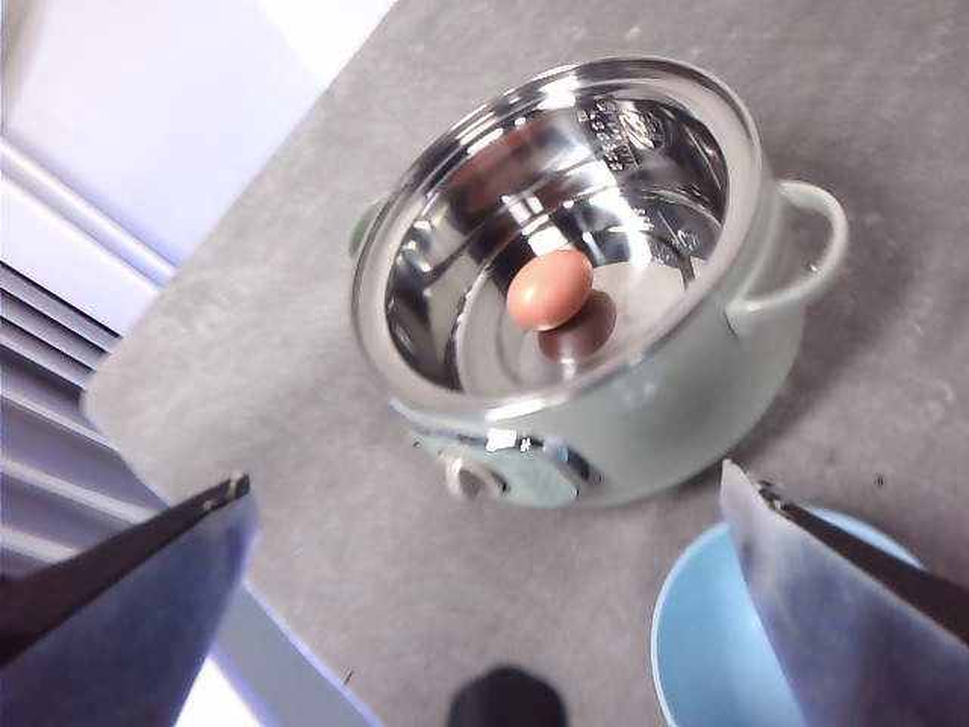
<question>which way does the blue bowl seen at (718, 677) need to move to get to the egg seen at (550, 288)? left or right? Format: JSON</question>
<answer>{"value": "left"}</answer>
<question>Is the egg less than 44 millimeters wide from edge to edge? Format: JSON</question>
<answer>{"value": false}</answer>
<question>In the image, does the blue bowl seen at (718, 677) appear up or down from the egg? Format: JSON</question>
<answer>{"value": "down"}</answer>
